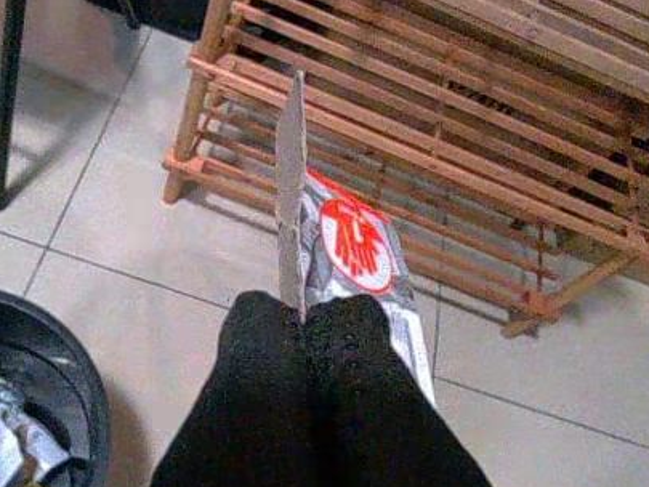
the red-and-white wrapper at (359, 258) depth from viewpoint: 14.6 cm
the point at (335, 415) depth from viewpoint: 7.2 cm
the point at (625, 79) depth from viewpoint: 57.9 cm
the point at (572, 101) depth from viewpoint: 87.6 cm
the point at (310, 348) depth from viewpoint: 8.6 cm
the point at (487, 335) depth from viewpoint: 96.9 cm
